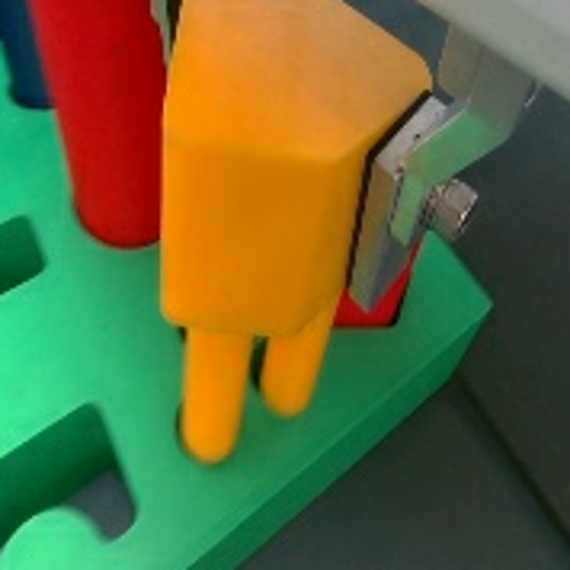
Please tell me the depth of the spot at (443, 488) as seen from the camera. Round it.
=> 23 centimeters
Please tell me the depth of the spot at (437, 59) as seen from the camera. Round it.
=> 27 centimeters
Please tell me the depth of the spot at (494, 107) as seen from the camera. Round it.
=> 10 centimeters
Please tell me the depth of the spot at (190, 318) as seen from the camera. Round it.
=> 12 centimeters
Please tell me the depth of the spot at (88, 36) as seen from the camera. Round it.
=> 15 centimeters
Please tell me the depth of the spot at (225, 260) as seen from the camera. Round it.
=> 11 centimeters
